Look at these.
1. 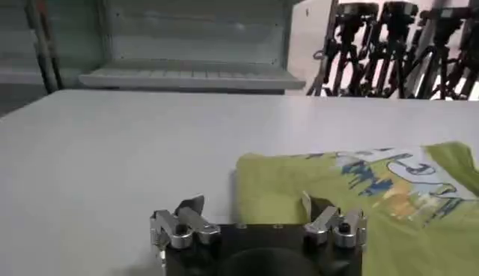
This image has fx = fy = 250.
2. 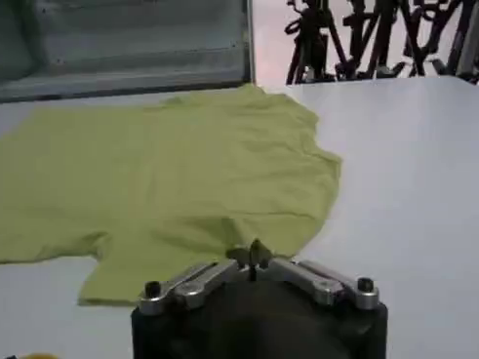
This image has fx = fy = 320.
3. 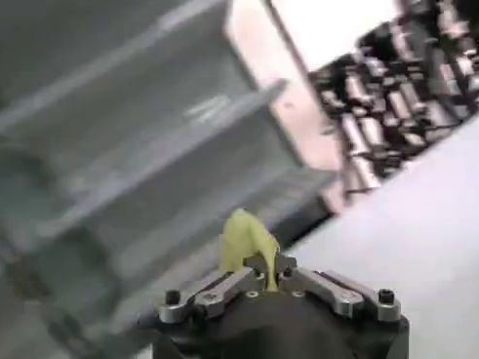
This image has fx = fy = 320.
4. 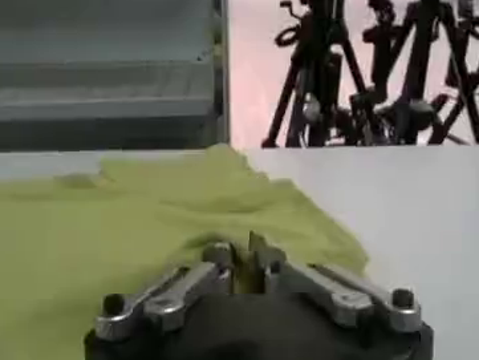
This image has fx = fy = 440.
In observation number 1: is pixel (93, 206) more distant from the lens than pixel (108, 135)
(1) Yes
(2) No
2
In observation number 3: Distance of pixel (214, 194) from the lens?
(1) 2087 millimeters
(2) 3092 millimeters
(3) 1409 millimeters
3
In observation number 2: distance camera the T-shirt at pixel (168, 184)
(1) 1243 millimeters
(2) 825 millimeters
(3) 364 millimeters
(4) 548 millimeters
3
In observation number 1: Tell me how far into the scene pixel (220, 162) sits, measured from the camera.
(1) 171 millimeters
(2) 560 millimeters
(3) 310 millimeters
3
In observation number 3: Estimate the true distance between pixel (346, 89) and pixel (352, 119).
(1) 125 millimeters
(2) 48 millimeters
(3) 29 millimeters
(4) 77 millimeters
1
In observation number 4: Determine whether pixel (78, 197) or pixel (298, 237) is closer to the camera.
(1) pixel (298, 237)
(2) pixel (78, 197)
1
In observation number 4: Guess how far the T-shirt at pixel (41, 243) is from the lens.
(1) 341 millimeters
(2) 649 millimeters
1
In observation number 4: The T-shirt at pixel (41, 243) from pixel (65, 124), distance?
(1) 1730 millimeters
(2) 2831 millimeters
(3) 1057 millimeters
3
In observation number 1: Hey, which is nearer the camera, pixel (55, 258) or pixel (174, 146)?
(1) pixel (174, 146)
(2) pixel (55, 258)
2
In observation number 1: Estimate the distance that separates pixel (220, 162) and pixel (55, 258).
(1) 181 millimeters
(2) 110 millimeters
1
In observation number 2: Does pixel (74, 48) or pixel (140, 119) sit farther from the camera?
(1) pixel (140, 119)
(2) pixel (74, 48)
2
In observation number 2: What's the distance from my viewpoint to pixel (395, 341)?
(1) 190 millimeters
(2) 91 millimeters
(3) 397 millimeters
1
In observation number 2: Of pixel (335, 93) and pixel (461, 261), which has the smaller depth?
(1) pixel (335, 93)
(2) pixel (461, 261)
2
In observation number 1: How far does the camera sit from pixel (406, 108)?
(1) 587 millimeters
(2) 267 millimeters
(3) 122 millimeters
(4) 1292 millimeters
1
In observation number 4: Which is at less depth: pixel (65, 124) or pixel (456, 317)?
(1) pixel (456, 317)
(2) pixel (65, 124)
1
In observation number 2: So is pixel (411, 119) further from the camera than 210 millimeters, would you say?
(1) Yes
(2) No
1
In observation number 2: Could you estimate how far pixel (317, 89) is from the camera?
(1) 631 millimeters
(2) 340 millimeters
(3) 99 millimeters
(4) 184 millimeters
1
